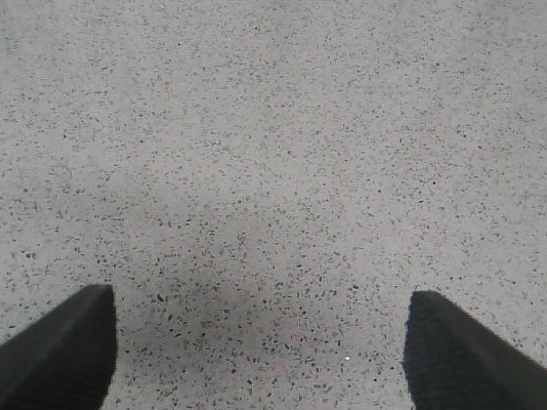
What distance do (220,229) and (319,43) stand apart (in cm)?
19.4

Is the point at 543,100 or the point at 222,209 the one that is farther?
the point at 543,100

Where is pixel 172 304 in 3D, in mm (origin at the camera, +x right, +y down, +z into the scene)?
(-59, 58, 294)

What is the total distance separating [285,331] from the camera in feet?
0.956

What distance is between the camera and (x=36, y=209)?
1.050ft

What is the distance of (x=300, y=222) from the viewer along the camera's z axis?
330 millimetres

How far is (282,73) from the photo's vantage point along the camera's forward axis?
15.80 inches

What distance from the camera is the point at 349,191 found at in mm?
347

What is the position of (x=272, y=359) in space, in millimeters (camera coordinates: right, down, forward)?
(0, 86, 283)

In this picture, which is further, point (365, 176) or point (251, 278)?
point (365, 176)

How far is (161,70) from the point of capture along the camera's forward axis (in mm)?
392

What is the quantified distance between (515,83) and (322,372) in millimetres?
287

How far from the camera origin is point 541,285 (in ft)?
1.055

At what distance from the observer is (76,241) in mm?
311

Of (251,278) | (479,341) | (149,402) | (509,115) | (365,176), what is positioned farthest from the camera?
(509,115)

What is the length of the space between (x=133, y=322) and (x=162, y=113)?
6.21 inches

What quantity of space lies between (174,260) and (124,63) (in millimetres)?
177

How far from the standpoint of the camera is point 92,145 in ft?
1.147

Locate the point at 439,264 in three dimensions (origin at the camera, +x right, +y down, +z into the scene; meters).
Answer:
(0.105, 0.038, 0.323)

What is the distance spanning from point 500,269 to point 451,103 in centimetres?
14.0

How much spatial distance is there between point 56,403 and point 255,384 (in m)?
0.201

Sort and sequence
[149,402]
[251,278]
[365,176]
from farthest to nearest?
1. [365,176]
2. [251,278]
3. [149,402]

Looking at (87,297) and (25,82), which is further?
(25,82)
